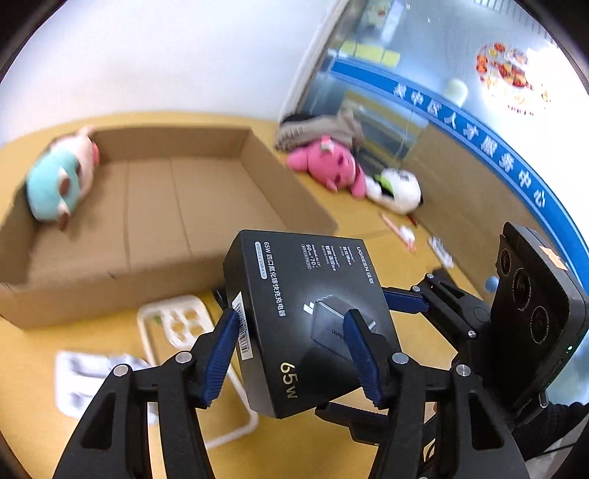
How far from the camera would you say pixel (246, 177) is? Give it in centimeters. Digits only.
46.1
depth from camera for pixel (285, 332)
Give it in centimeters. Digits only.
10.7
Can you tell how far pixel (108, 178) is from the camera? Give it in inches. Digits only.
11.7
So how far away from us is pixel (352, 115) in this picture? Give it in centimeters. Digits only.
58.4
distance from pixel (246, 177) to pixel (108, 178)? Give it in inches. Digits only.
11.4
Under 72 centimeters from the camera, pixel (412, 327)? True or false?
True.
